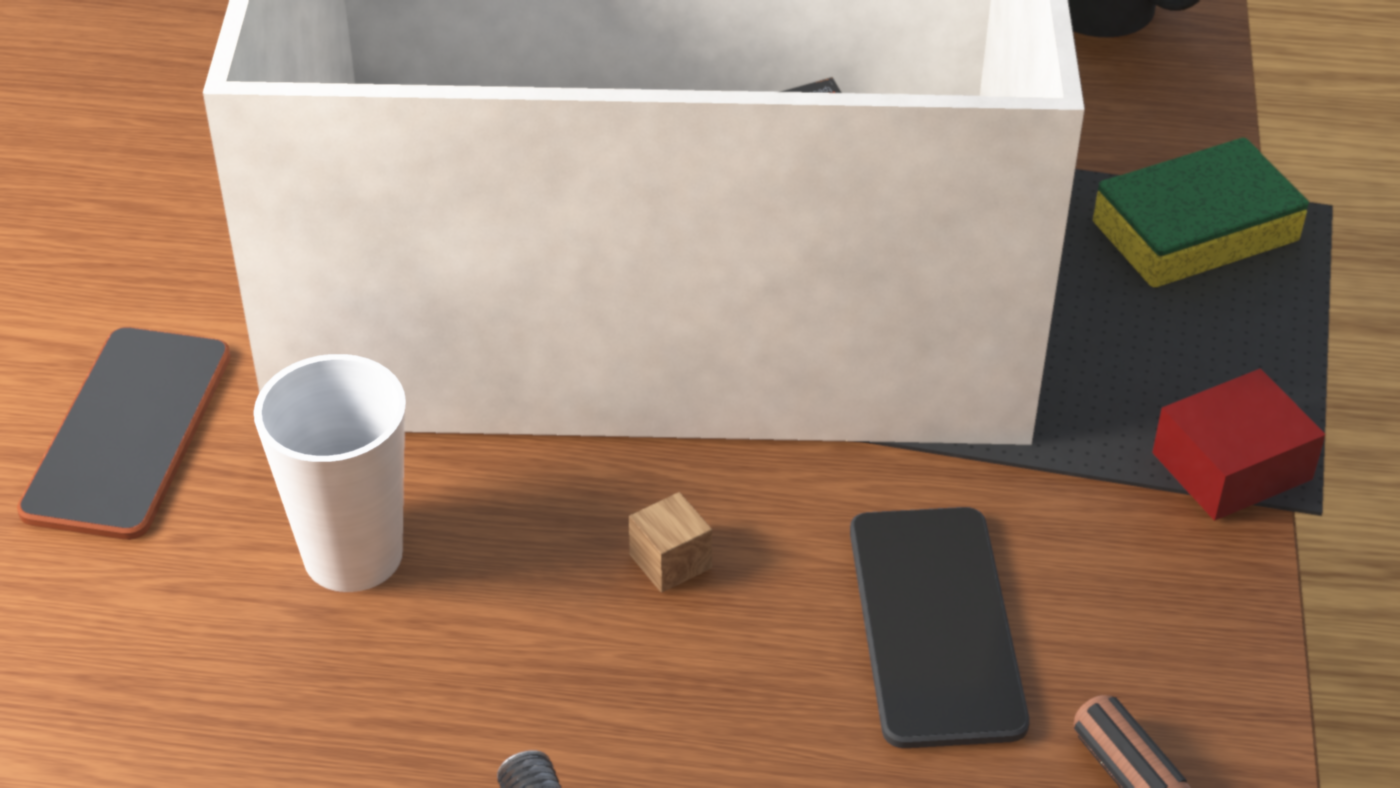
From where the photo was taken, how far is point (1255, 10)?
304.3 centimetres

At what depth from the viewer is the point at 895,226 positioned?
1077 millimetres

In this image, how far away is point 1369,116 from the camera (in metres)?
2.883

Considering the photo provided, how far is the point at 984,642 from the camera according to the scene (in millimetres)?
1081

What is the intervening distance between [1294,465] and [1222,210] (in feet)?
0.607

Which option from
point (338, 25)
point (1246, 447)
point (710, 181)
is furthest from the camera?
point (338, 25)

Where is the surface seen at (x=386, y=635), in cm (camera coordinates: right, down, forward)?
(-15.1, 11.7, 109.3)

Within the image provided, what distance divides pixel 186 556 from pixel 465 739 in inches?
7.25

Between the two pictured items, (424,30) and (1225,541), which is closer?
(1225,541)

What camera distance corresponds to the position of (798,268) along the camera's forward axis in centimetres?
109.7

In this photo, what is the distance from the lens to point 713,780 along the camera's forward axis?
1.034 meters

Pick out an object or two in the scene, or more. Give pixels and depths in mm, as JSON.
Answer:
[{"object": "phone", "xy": [125, 434], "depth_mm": 1175}, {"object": "sponge", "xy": [1199, 211], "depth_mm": 1267}]

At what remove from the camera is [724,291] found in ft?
3.639

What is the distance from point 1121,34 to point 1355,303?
51.33 inches

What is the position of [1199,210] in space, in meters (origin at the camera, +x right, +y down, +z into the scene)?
(0.280, -0.103, 1.268)

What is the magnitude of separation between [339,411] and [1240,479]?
1.466 ft

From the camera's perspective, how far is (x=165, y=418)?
118.4 centimetres

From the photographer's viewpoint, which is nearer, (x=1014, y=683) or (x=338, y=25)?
(x=1014, y=683)
